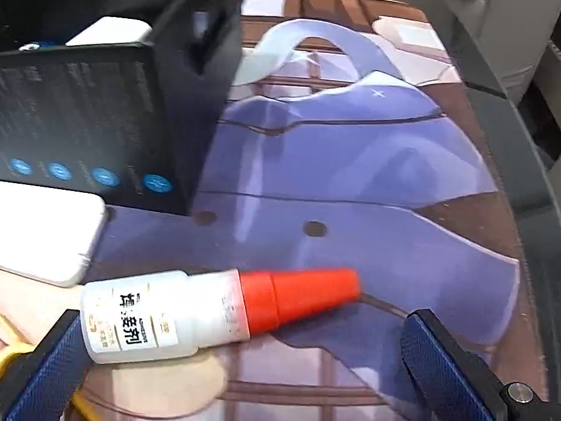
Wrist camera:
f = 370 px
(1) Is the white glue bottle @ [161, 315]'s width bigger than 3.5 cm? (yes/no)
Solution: No
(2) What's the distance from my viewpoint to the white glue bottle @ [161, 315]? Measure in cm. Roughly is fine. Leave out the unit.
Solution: 10
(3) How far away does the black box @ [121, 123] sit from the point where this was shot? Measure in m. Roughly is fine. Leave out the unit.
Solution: 0.11
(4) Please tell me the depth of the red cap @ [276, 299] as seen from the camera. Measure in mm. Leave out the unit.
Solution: 103
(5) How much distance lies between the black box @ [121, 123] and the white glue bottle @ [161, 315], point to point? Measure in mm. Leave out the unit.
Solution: 59
